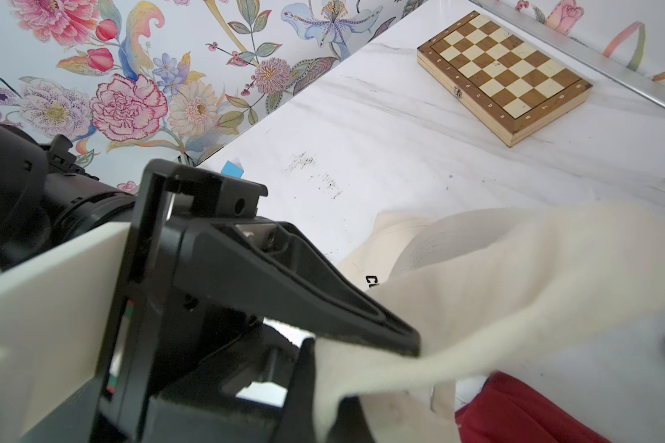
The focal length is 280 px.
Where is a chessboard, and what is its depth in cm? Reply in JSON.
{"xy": [518, 89], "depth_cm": 41.7}
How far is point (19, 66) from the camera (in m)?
0.467
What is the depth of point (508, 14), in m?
0.538
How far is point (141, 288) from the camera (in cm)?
8.8
